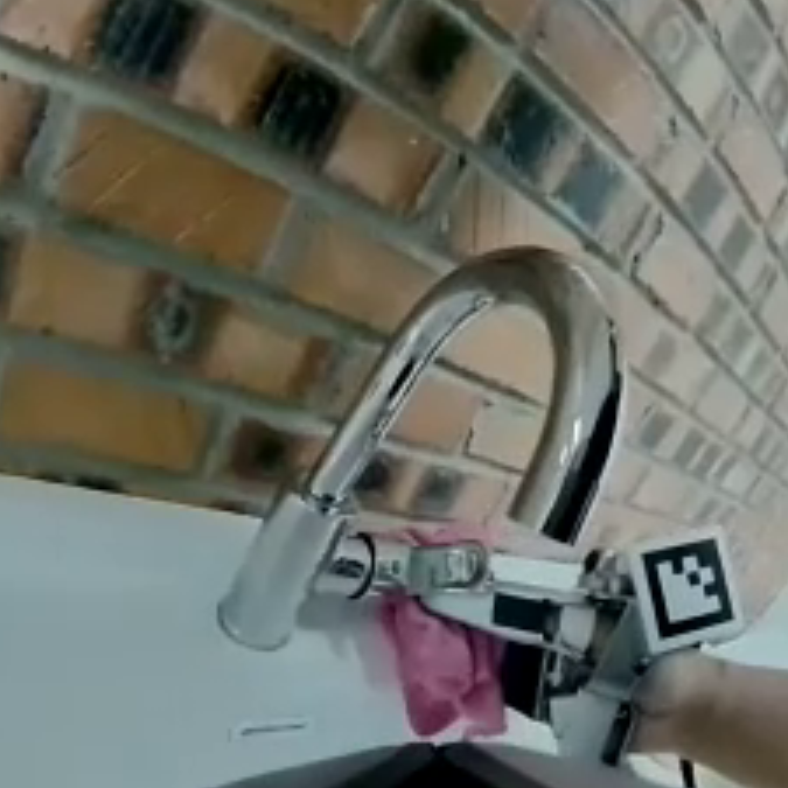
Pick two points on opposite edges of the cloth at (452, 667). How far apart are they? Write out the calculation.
True size ≈ 6.3 cm
Endpoints: (397, 667), (499, 667)
Size in the image = 499 - 397 = 102 px
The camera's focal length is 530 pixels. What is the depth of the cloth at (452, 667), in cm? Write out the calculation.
Depth = focal length × true size / size in the image = 530 × 6.3 / 102 = 32.7 cm
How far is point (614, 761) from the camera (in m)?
0.291
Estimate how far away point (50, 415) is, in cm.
24.9
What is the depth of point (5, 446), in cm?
24.5
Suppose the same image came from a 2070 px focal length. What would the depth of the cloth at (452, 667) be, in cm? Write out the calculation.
Depth = focal length × true size / size in the image = 2070 × 6.3 / 102 = 127.9 cm
